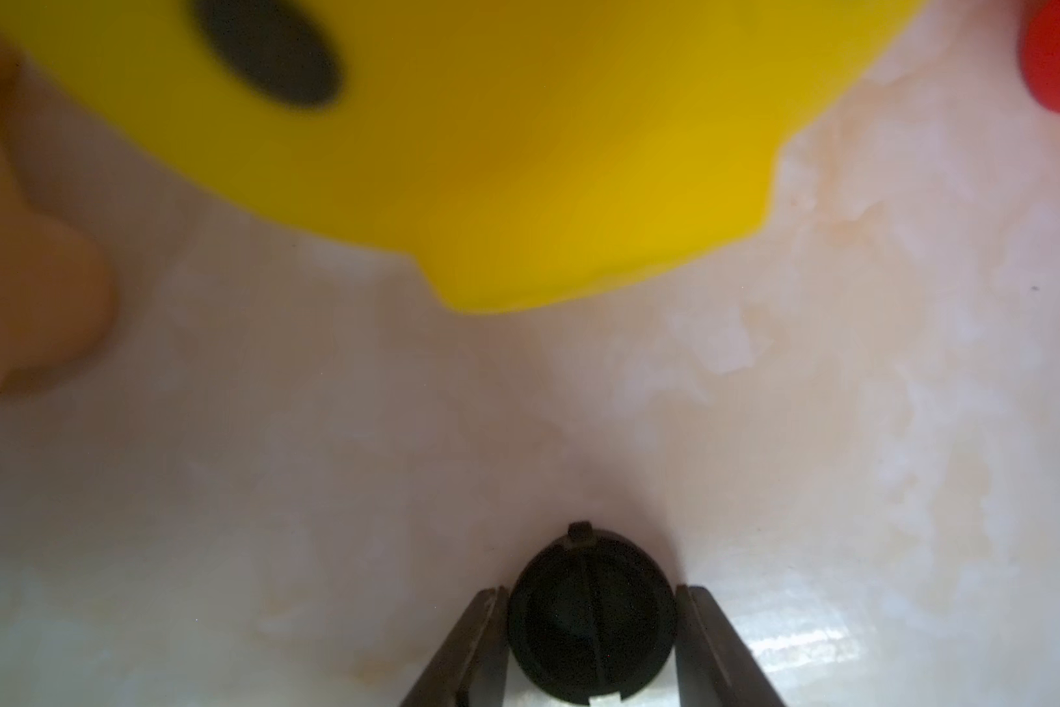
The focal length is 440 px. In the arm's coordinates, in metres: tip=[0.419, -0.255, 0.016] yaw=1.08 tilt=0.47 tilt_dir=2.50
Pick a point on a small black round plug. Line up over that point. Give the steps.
Small black round plug: pixel (590, 630)
Going straight down, the gripper lands at: (586, 615)
Offset right in the picture ≈ 0.001 m
Offset up in the picture ≈ -0.002 m
Picture right, in the arm's axes = (cos(yaw), sin(yaw)) = (cos(1.08), sin(1.08)) = (0.471, 0.882)
Picture up, in the arm's axes = (-sin(yaw), cos(yaw)) = (-0.882, 0.471)
Move = offset right × picture right + offset up × picture up = 0.001 × (0.471, 0.882) + (-0.002) × (-0.882, 0.471) = (0.002, 0.000) m
Goal = tip + move = (0.419, -0.255) + (0.002, 0.000) = (0.421, -0.255) m
Length of the move = √(0.002² + 0.000²) = 0.002 m
Lined up before the move (within 0.02 m)? 0.002 < 0.02, so yes
